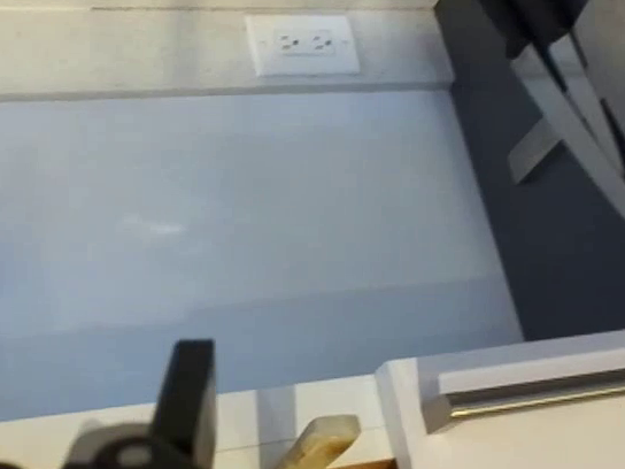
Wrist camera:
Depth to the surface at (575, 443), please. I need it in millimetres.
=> Around 491 mm
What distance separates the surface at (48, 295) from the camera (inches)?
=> Around 30.0 in
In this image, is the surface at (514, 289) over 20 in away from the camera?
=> Yes
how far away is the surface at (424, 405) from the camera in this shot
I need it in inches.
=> Around 18.2 in
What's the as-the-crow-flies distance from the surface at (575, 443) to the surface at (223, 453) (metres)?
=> Around 0.204 m
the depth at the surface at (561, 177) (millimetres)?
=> Around 814 mm
